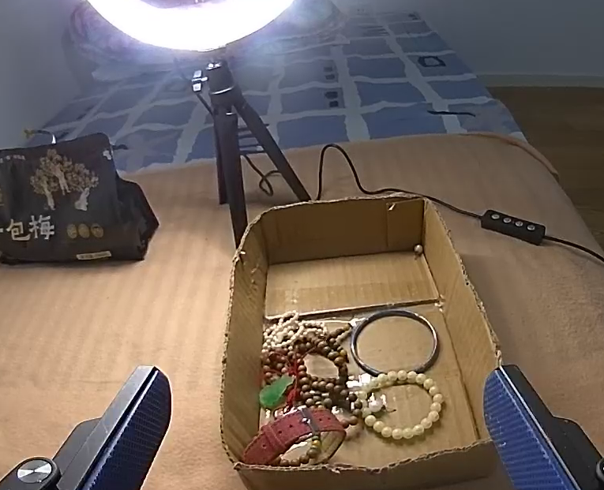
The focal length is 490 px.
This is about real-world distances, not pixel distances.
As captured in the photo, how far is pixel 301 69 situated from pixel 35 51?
2.201ft

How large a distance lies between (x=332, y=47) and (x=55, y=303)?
95.4 cm

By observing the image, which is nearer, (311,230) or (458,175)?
(311,230)

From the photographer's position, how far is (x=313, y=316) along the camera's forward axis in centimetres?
42.0

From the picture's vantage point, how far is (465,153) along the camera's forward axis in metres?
0.634

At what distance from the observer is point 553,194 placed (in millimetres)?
542

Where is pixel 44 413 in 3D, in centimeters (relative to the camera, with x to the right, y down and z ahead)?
(-22.9, 14.8, 36.8)

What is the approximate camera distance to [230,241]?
1.777 feet

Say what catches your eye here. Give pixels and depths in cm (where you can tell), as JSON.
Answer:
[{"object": "dark metal bangle", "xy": [394, 341]}, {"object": "open cardboard box", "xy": [475, 317], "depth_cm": 32.9}, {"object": "cream bead bracelet", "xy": [408, 404]}, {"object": "black snack bag", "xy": [57, 207], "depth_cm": 51.2}, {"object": "black tripod", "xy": [226, 159], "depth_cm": 48.5}, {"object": "green pendant", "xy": [275, 392], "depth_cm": 35.3}]

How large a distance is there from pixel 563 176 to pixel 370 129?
0.742 metres

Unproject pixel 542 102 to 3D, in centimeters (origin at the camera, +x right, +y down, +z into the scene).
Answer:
(87.7, -52.6, 157.2)

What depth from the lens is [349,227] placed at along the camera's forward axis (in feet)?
1.529

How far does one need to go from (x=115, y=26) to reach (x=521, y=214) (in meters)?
0.482

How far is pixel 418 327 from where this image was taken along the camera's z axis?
0.397m

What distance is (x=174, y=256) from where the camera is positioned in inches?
20.82

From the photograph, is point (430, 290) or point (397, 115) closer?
point (430, 290)

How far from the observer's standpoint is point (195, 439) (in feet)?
1.114

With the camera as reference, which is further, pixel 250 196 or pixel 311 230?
pixel 250 196
